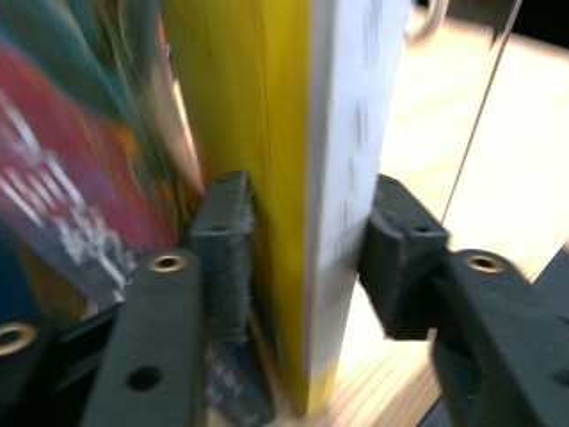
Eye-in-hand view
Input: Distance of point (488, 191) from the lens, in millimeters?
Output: 257mm
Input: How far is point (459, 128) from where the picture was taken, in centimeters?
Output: 30.9cm
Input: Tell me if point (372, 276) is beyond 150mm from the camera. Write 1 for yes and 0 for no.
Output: 0
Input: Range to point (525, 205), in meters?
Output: 0.248m
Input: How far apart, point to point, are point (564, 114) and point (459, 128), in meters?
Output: 0.088m
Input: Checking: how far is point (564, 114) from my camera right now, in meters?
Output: 0.315m
